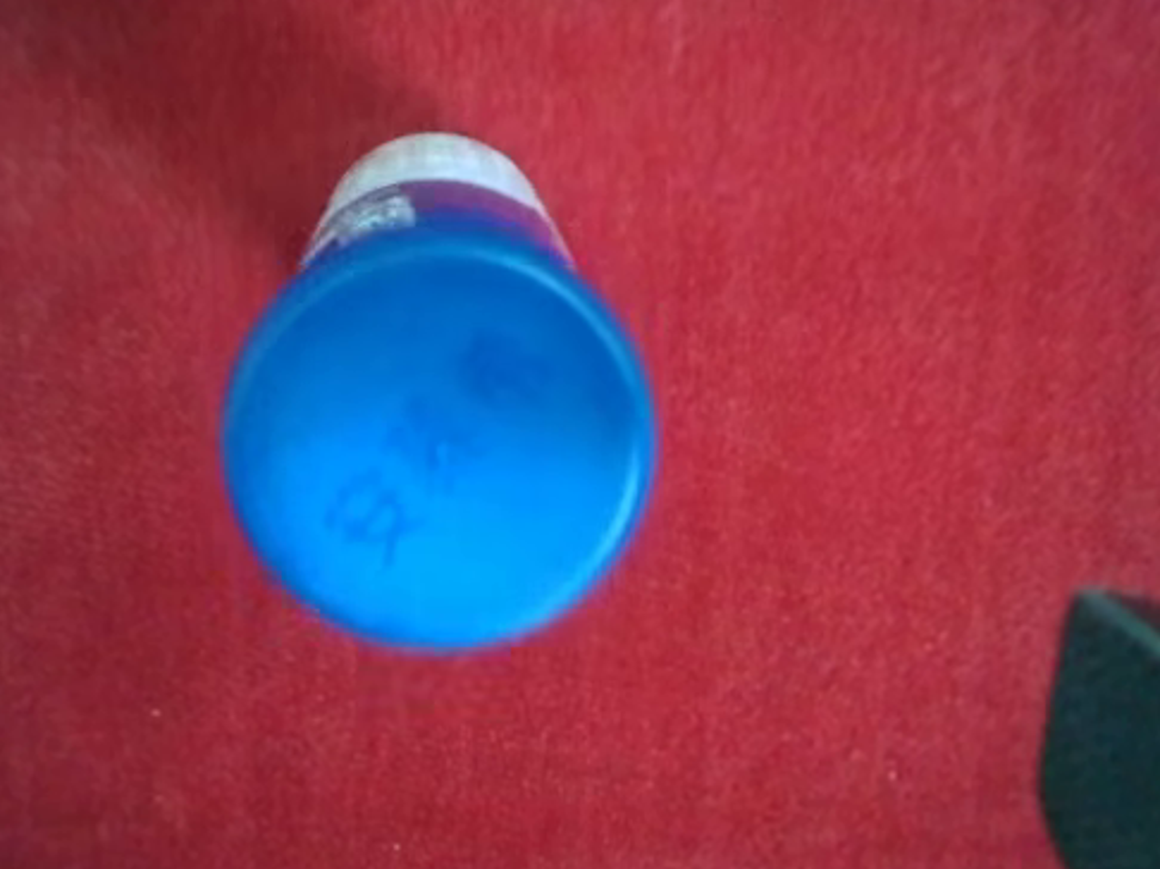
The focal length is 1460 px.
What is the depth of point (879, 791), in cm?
38.5
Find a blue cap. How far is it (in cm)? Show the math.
Pixel: (435, 442)
Edge pixels: (289, 287), (591, 589)
Apparent size = √((591 − 289)² + (589 − 287)²) = 427 px
Real size ≈ 4.9 cm
Distance = focal length × real size ÷ apparent size = 1460 × 4.9 ÷ 427 = 16.8 cm
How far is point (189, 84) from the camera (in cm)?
33.3
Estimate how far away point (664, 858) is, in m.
0.386
